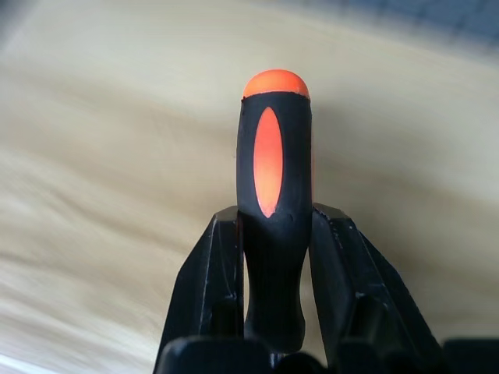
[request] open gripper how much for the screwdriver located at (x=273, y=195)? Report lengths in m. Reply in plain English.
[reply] The true width of the screwdriver located at (x=273, y=195) is 0.022m.
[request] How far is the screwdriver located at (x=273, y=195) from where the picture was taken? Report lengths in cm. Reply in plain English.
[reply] From the viewpoint of this photo, the screwdriver located at (x=273, y=195) is 9.1cm away.
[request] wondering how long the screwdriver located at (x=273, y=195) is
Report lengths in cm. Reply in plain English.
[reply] The maximum extent of the screwdriver located at (x=273, y=195) is roughly 8.9cm.
